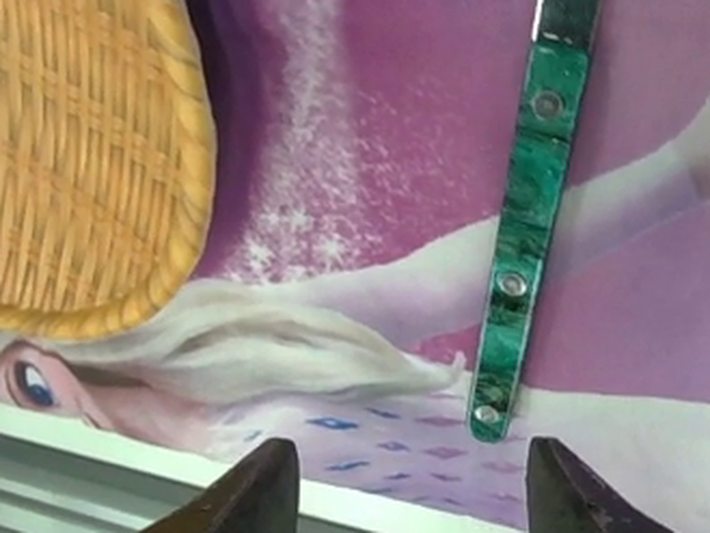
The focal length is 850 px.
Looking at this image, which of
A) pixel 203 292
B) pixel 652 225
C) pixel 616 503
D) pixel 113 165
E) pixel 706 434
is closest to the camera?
pixel 616 503

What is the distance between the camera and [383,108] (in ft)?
0.638

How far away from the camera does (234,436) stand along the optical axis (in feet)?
0.925

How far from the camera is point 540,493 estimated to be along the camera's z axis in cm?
12.5

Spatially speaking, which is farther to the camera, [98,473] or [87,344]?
[98,473]

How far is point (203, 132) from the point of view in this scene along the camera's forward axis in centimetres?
19.6

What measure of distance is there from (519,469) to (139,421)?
0.443 feet

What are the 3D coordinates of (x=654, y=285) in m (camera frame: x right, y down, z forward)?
(0.069, 0.004, 0.188)

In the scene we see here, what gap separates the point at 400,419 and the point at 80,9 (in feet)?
0.446

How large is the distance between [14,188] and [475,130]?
0.142 metres

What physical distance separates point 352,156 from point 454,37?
1.62 inches

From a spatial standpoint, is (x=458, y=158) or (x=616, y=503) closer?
(x=616, y=503)

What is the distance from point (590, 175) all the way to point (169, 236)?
0.355 feet

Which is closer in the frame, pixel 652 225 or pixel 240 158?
pixel 652 225

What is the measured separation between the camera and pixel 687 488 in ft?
0.708

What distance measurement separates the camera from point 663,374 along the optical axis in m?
0.199

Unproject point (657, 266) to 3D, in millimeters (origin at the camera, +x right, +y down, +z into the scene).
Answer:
(68, 0, 185)

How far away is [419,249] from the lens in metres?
0.213

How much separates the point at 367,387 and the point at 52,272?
0.328 feet

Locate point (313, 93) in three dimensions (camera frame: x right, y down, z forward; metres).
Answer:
(-0.009, -0.039, 0.200)

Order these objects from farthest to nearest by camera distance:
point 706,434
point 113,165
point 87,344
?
point 87,344 → point 113,165 → point 706,434

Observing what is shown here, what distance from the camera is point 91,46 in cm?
21.0

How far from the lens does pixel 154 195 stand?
0.222 metres
